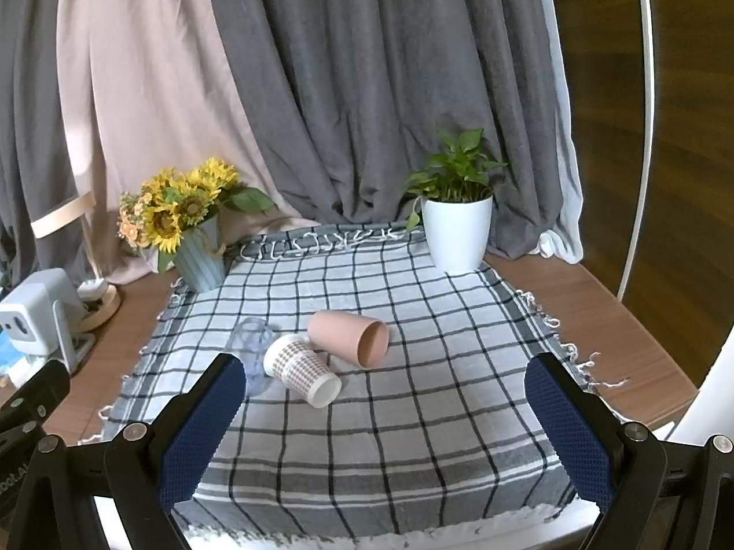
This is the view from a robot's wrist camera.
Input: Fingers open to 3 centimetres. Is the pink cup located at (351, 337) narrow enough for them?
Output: No.
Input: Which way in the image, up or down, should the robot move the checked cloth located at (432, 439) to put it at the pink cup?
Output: up
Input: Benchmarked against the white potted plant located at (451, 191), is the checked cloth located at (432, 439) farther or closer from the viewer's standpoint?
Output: closer
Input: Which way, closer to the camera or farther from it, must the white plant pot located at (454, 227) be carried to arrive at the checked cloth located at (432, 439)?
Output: closer
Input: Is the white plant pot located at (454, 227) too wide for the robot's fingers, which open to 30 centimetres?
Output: No.
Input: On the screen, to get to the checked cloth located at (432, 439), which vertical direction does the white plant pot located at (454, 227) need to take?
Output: down
